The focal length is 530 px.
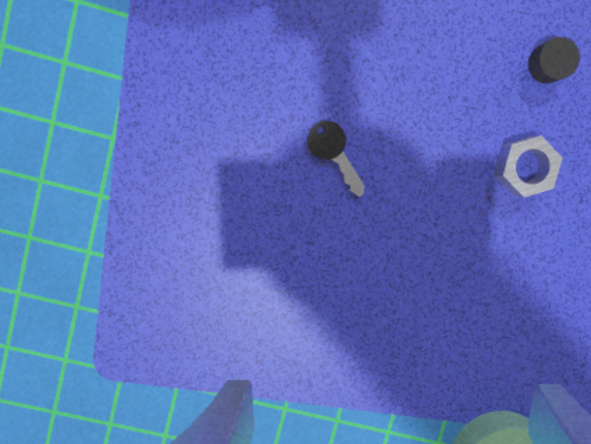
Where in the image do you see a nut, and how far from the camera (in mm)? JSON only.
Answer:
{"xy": [543, 171], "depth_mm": 251}

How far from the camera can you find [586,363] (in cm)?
26.8

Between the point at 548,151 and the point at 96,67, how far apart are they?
21.3 centimetres

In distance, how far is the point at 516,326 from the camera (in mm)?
266

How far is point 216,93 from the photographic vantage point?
0.845ft

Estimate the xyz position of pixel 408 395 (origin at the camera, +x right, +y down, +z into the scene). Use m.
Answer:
(0.059, 0.090, 0.271)

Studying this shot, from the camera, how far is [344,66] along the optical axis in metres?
0.255

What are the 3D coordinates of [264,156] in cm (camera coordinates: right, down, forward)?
(-1.4, -3.1, 26.0)

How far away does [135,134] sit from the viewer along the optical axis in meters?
0.260

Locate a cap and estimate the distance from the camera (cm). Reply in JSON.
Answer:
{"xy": [554, 60], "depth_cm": 23.9}

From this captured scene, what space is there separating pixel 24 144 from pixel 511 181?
228mm

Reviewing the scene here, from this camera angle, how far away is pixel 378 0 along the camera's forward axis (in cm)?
25.1

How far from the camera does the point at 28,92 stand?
0.259m

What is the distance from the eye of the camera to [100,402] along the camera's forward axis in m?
0.274

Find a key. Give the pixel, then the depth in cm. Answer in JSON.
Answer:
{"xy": [334, 151], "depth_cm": 25.5}
